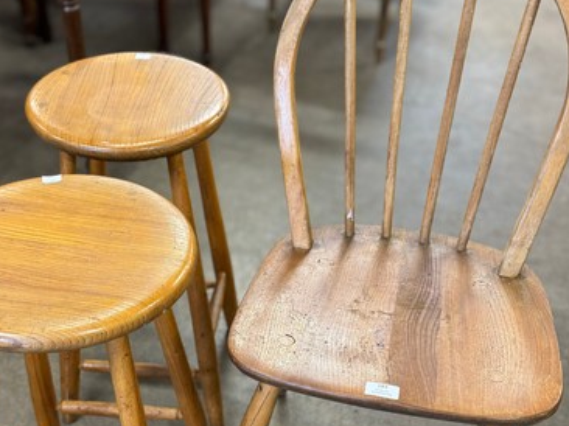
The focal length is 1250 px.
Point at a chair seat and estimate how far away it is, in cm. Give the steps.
Position in the image: (400, 327)
Edges: (244, 302), (558, 355)
Size in pixels = √((558 − 244)² + (355 − 302)²) = 318 px
Physical size ≈ 39.1 cm
Distance = focal length × physical size ÷ size in pixels = 1250 × 39.1 ÷ 318 = 153.7 cm
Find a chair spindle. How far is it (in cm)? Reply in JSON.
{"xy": [454, 87], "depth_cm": 160.3}
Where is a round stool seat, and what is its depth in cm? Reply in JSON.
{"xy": [53, 263], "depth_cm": 143.1}
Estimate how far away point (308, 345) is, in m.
1.510
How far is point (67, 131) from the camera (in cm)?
162.8
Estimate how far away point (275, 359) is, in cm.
148.9
